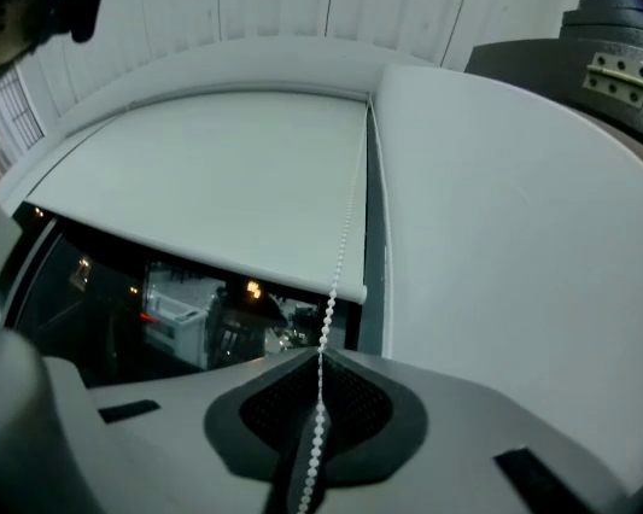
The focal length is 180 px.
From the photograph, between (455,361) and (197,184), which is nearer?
(455,361)

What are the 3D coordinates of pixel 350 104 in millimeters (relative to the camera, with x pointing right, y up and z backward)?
(141, 734, -726)

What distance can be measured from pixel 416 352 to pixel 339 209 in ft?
0.886

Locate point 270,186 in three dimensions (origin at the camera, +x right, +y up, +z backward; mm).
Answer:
(-101, 142, -346)

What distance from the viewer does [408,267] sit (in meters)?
0.203

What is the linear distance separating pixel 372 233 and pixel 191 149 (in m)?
0.522

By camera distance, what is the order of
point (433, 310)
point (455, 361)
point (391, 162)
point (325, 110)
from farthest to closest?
point (325, 110) → point (391, 162) → point (433, 310) → point (455, 361)

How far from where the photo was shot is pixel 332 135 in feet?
1.641

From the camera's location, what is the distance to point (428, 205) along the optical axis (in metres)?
0.179

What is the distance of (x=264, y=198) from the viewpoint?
327 millimetres

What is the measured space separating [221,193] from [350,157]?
32.9 cm

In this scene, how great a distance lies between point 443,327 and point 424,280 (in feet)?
0.179

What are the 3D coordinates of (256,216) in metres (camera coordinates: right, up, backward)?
(-0.113, 0.070, -0.302)

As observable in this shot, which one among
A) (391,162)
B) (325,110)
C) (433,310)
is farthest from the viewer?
(325,110)

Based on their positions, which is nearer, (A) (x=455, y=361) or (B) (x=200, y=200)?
(A) (x=455, y=361)

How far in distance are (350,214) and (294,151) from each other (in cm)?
24.0

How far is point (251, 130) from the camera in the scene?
0.466m

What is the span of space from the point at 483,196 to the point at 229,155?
1.615 feet

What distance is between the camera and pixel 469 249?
109 millimetres

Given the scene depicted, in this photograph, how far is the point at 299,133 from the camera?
1.586ft

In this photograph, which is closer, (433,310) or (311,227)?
(433,310)

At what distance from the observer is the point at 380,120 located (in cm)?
52.6

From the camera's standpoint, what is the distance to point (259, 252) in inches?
10.56
